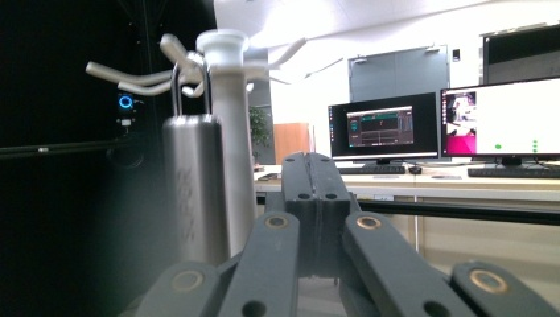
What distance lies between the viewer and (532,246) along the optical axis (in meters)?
1.14

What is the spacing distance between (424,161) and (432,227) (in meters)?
0.51

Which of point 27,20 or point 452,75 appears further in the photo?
point 452,75

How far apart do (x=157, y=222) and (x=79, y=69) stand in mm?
842

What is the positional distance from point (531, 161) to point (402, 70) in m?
3.13

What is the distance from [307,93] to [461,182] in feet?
12.92

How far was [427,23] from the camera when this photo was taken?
4009 millimetres

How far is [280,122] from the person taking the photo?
15.692 ft

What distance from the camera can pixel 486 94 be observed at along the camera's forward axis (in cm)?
137.1

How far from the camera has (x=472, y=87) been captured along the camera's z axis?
140.1cm

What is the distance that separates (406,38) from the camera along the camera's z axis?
4.16m

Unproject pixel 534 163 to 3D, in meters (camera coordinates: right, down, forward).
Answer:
(1.240, 0.026, 1.385)

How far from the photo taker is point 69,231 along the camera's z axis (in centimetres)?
119.3

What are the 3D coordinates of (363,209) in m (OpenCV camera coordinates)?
(0.304, 0.185, 1.030)

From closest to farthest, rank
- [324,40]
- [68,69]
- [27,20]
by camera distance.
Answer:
[27,20], [68,69], [324,40]

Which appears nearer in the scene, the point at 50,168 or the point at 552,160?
the point at 50,168

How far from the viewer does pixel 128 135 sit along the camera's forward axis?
4.708ft
